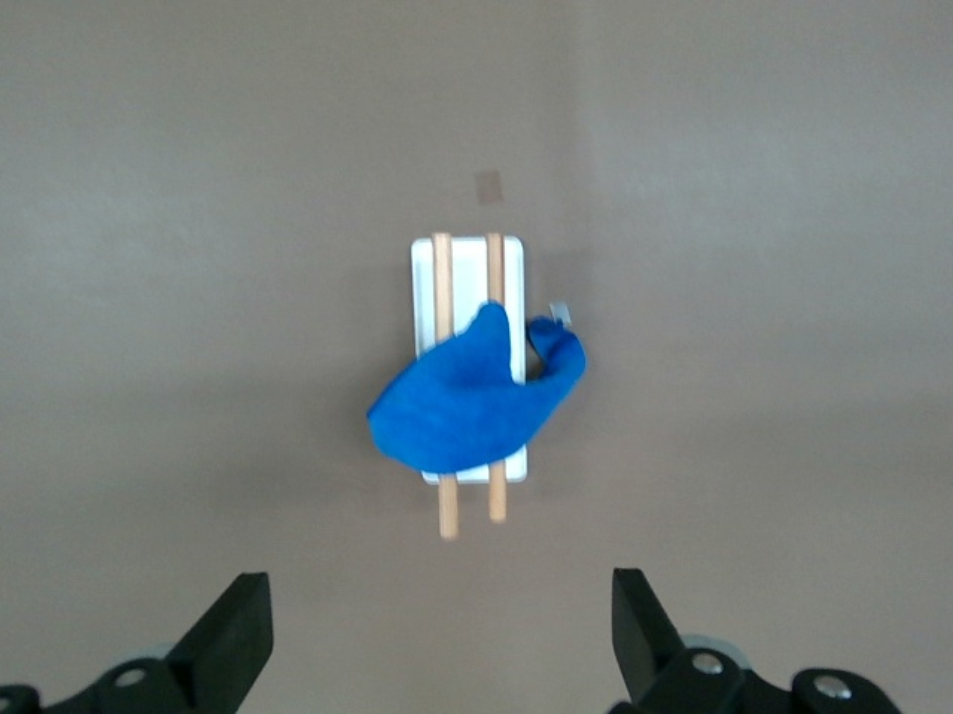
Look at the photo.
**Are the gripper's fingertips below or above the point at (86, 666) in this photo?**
Above

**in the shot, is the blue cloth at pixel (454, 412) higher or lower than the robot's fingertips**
Higher

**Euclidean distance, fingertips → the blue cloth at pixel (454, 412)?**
About 262 millimetres

